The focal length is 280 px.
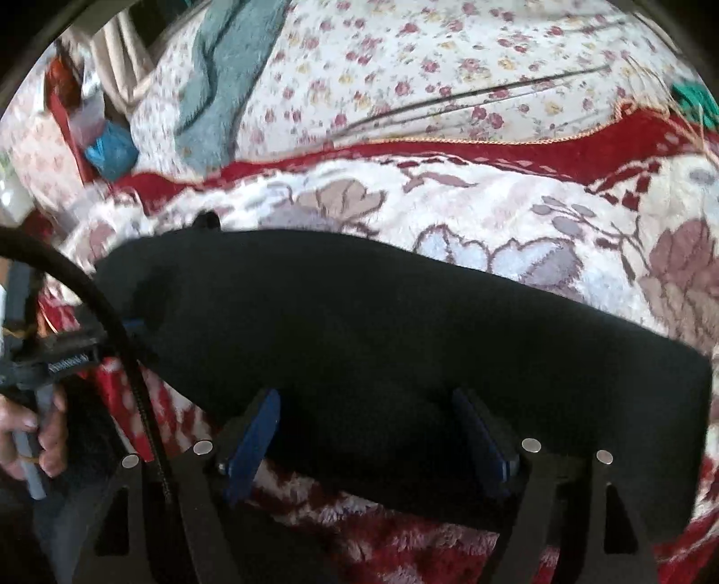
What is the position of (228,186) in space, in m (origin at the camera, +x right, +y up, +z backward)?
(-0.223, 0.220, -0.387)

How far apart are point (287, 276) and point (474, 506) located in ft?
0.475

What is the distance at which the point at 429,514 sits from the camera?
90 millimetres

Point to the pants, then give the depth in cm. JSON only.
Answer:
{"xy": [382, 324], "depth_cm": 12.3}

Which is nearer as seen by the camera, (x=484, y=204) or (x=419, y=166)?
(x=484, y=204)

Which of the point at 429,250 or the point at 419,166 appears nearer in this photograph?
the point at 429,250

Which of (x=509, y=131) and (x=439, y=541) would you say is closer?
(x=439, y=541)

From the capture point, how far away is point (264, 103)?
0.394 metres

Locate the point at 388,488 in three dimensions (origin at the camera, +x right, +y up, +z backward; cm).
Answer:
(1.1, -6.8, -9.6)

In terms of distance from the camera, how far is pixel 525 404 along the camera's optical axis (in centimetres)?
9.3

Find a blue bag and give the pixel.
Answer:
(110, 151)

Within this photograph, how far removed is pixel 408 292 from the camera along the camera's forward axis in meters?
0.128

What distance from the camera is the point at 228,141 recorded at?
0.444m

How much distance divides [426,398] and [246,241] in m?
0.156

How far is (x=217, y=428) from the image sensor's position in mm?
133

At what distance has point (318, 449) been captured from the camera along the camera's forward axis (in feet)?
0.352

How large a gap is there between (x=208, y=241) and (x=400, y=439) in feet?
0.661

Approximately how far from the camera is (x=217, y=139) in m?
0.433

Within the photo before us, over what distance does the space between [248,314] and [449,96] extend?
0.398 metres
